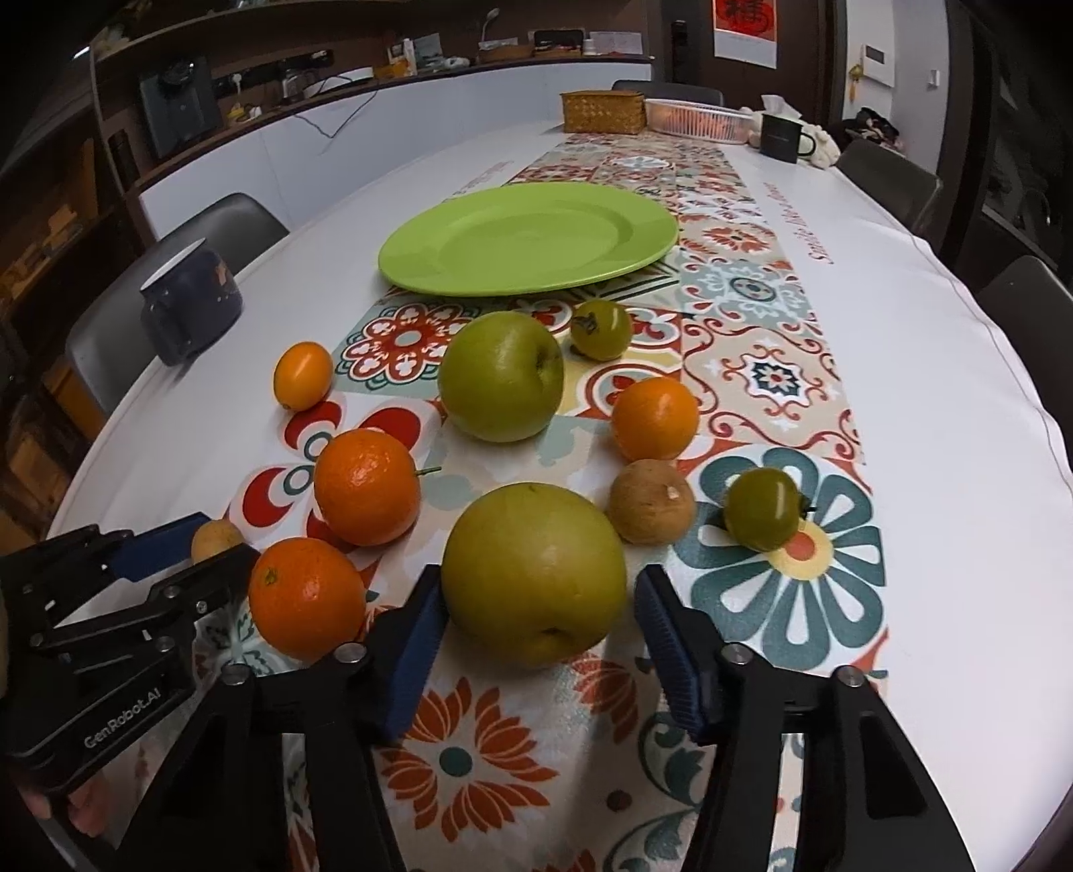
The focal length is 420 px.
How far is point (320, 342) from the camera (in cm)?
23.5
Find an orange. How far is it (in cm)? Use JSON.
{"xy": [307, 594], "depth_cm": 10.2}
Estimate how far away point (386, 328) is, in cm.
23.2
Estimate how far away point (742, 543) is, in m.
0.126
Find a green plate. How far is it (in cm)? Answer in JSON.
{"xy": [527, 237], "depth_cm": 28.1}
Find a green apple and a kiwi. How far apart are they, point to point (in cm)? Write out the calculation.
Green apple: pixel (501, 370), depth ≈ 13.6 cm
Kiwi: pixel (650, 504), depth ≈ 11.9 cm
Offset across the image ≈ 6.3 cm
Depth offset = 13.6 - 11.9 = 1.7 cm
Straight-line distance = sqrt(offset across the image^2 + depth offset^2) = sqrt(6.3^2 + 1.7^2) = 6.5 cm
